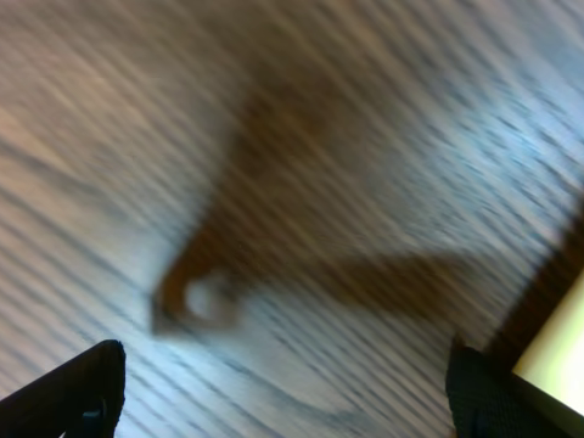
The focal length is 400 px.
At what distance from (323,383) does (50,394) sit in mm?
62

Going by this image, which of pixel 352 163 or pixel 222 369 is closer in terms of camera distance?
pixel 352 163

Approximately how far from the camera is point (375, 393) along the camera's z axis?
0.330 ft

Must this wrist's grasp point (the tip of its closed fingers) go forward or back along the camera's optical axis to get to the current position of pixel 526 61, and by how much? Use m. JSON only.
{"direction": "back", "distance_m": 0.020}

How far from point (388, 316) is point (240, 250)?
0.039 metres

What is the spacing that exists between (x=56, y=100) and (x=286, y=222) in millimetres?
61

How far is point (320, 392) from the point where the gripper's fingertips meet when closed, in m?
0.016

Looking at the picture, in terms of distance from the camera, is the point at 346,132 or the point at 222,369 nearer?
the point at 346,132

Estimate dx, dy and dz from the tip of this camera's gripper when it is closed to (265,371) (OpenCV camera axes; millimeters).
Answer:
(-5, 6, 9)

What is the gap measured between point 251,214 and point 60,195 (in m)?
0.049

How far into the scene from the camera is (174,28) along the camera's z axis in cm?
8.3

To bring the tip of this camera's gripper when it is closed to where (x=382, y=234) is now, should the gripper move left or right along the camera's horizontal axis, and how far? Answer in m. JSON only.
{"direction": "right", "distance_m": 0.022}

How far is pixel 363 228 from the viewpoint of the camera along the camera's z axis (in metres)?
0.089

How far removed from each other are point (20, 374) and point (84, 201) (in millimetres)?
63

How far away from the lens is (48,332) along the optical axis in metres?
0.111

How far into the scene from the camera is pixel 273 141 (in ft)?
0.285

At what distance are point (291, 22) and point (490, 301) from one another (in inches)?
2.93

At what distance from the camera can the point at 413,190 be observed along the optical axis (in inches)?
3.35

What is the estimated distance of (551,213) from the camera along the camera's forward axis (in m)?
0.082

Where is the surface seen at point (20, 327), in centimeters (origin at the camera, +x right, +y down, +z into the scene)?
(-7.8, 3.1, 11.2)

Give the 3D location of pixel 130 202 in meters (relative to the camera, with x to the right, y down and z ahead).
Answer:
(-0.039, -0.004, 0.096)

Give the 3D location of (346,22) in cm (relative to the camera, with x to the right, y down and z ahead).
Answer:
(1.1, -3.9, 7.8)

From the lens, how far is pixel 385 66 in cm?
7.9

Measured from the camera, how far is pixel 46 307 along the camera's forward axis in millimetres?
109
